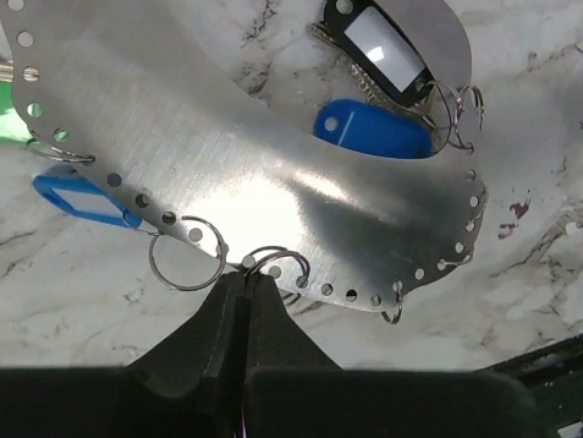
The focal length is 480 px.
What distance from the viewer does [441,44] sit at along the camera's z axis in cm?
16.9

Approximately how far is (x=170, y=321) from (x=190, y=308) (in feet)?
0.04

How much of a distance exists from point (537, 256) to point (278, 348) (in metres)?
0.20

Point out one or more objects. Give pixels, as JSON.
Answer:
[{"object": "keyring", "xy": [223, 257]}]

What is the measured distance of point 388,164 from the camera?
0.531ft

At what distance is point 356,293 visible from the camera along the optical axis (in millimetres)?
166

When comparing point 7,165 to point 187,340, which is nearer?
point 187,340

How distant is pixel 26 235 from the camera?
0.593ft

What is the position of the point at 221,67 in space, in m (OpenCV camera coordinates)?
(-0.025, -0.054, 0.171)

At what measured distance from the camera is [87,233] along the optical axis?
0.19m

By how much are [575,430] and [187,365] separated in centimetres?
32.7

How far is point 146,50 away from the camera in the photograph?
0.14 m

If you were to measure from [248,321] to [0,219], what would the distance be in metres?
0.13

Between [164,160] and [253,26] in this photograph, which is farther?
[253,26]

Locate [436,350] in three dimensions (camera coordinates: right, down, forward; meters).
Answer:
(0.076, 0.069, 0.254)

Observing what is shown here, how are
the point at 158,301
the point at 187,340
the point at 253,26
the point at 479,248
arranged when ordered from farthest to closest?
the point at 479,248
the point at 158,301
the point at 253,26
the point at 187,340

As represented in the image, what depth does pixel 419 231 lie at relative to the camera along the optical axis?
16.9 centimetres

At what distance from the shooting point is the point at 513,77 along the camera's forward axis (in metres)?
0.20
